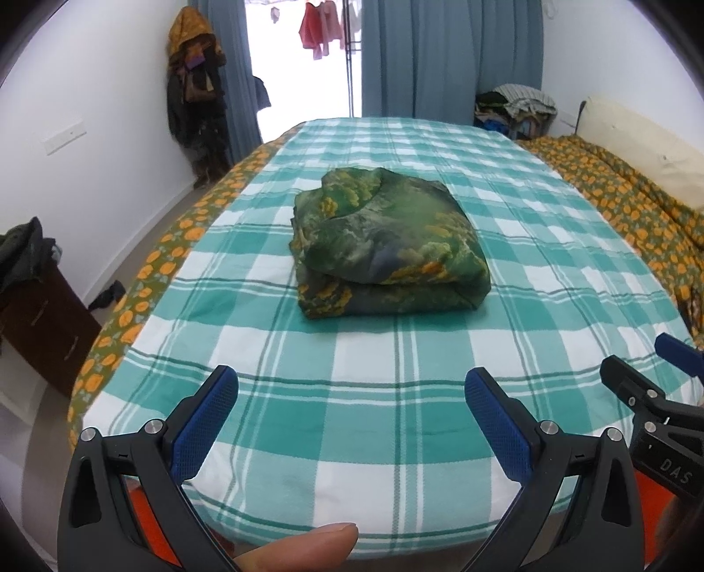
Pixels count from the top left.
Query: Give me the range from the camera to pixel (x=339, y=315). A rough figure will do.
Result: approx. 14 inches
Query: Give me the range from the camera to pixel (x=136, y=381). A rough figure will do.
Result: approx. 10 inches
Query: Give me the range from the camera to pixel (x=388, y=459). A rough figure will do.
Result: approx. 9 inches
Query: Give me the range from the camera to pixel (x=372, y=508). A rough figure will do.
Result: approx. 7 inches
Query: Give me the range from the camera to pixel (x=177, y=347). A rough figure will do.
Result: approx. 12 inches
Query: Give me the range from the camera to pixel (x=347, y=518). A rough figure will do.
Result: approx. 7 inches
